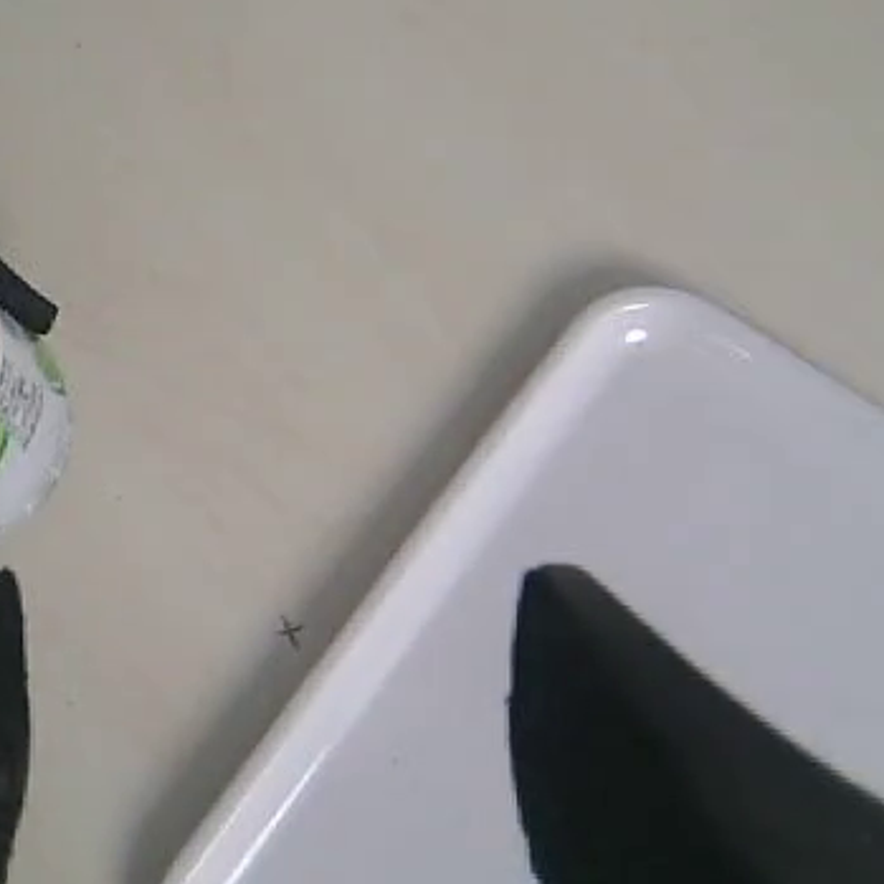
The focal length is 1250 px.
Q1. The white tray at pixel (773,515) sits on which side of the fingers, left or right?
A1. right

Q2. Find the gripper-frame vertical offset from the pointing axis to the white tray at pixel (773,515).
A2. 11.9cm down

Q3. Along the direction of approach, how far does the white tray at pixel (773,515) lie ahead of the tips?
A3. 23.7cm

